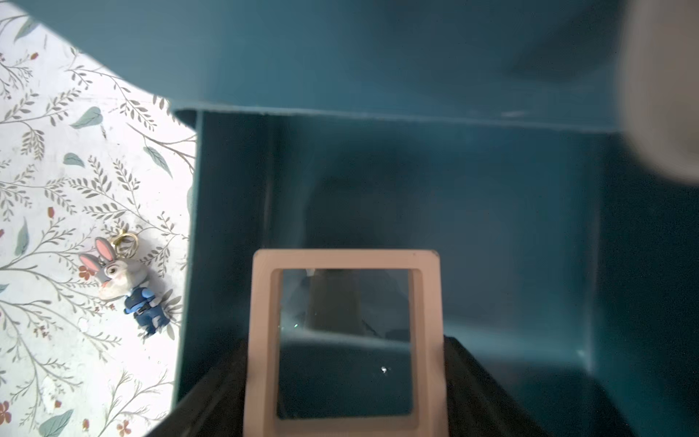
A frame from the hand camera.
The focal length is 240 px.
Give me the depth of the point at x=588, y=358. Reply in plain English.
The point at x=588, y=358 appears at a camera distance of 0.124 meters.
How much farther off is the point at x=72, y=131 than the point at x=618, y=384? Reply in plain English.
The offset in depth of the point at x=72, y=131 relative to the point at x=618, y=384 is 0.122 meters.
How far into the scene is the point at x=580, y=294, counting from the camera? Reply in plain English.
The distance between the lens and the point at x=580, y=294 is 0.127 meters.
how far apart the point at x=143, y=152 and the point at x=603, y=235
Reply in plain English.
The point at x=143, y=152 and the point at x=603, y=235 are 0.345 meters apart.
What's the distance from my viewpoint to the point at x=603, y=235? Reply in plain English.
From the look of it, the point at x=603, y=235 is 0.124 meters from the camera.
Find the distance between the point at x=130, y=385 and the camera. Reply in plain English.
From where the picture was taken, the point at x=130, y=385 is about 0.208 meters away.
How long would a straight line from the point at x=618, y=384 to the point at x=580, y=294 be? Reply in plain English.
As the crow flies, the point at x=618, y=384 to the point at x=580, y=294 is 0.037 meters.
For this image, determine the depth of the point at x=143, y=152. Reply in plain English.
The depth of the point at x=143, y=152 is 0.230 meters.
